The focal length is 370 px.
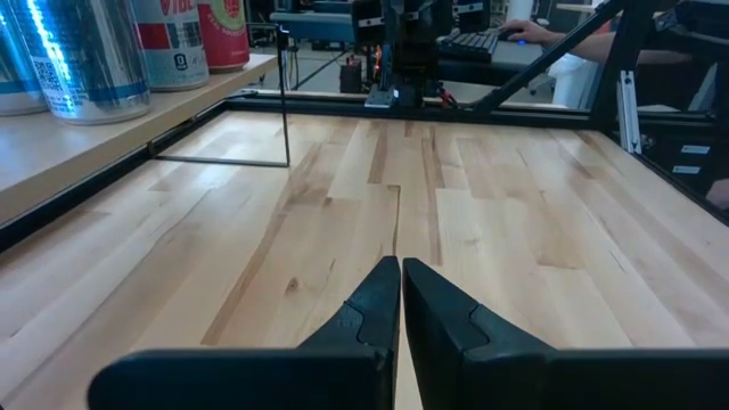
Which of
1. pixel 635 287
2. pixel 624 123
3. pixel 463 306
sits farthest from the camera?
pixel 624 123

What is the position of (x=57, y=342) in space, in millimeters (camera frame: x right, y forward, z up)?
(-224, 264, -97)

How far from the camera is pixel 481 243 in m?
0.372

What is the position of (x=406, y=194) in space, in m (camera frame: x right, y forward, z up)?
(0.047, 0.456, 0.018)

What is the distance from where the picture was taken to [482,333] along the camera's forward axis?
0.205ft

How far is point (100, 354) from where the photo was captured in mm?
256

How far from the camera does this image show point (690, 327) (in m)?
0.284

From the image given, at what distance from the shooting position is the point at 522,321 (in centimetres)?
28.7

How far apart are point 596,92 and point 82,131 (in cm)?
75.4

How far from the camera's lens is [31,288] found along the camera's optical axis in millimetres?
309

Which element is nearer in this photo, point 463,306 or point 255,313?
point 463,306

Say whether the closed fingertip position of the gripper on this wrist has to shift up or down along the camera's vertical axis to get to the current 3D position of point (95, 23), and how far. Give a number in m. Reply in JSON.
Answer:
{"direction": "up", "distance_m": 0.117}

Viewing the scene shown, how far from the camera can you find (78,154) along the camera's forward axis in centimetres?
18.1

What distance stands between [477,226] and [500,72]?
705 mm

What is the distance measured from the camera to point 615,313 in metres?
0.294

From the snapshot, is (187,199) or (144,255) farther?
(187,199)

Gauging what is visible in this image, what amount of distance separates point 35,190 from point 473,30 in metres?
0.495

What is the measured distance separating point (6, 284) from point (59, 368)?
5.15 inches

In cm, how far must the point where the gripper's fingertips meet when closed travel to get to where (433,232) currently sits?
28.3

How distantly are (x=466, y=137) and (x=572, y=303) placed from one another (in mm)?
387

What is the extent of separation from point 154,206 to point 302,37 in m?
0.855

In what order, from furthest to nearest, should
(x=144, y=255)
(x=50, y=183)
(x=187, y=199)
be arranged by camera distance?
(x=187, y=199)
(x=144, y=255)
(x=50, y=183)

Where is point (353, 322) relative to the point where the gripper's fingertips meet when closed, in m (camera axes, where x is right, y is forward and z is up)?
(-0.013, -0.044, -0.001)

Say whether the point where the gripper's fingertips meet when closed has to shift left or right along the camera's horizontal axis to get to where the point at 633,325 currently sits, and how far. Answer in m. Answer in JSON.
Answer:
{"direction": "right", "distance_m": 0.197}

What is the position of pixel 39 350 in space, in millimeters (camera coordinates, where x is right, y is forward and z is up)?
(-232, 258, -100)

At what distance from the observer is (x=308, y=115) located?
2.367ft

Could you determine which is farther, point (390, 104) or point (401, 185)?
point (390, 104)
